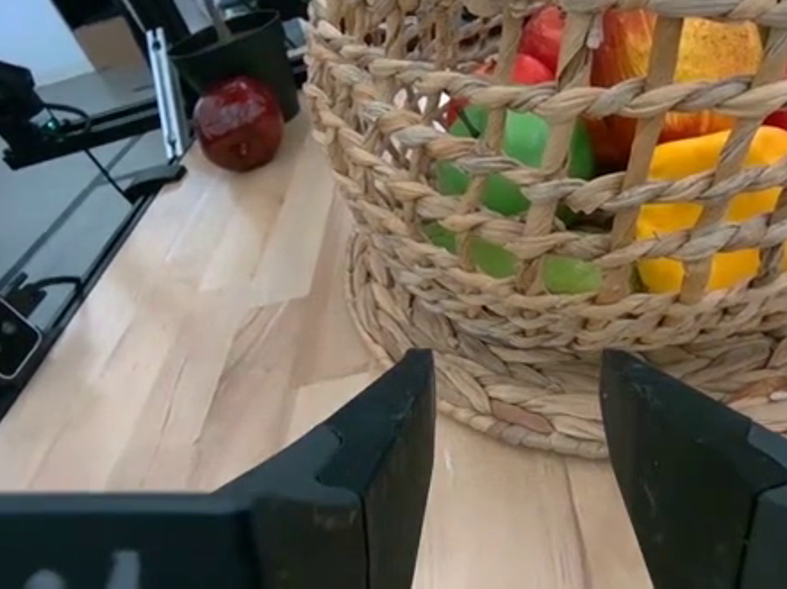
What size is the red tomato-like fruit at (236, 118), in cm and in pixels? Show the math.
Real size ≈ 8.5 cm
Edges: (223, 82), (255, 167)
Size in the image = √((255 - 223)² + (167 - 82)²) = 91 px
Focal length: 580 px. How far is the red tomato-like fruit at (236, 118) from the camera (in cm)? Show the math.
Distance = focal length × real size / size in the image = 580 × 8.5 / 91 = 54.2 cm
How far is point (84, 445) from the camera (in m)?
0.325
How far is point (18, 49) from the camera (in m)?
3.774
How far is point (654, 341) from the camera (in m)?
0.205
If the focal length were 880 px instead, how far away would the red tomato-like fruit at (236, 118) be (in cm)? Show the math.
Distance = focal length × real size / size in the image = 880 × 8.5 / 91 = 82.2 cm
